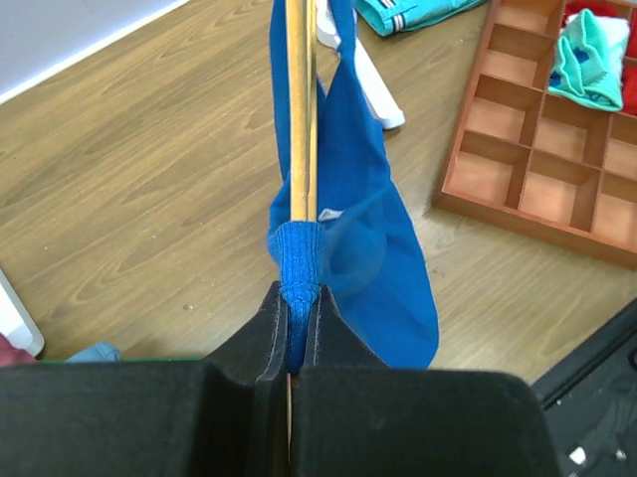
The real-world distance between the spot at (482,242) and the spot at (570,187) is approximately 14.0 centimetres.
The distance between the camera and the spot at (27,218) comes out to 49.8 centimetres.
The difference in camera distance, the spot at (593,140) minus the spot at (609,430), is 6.7 centimetres.
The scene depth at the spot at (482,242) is 48.2 centimetres.
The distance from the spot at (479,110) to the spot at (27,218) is 61.3 centimetres.
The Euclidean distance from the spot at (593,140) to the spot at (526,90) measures 10.8 centimetres.
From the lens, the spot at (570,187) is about 49.4 centimetres away.
